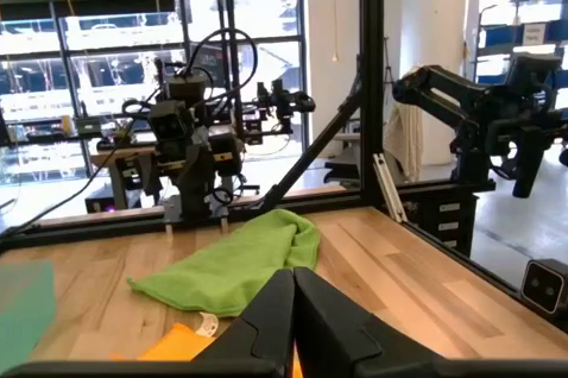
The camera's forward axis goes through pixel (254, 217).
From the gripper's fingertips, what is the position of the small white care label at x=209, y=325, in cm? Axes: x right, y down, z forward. (-5.9, 9.9, 31.5)
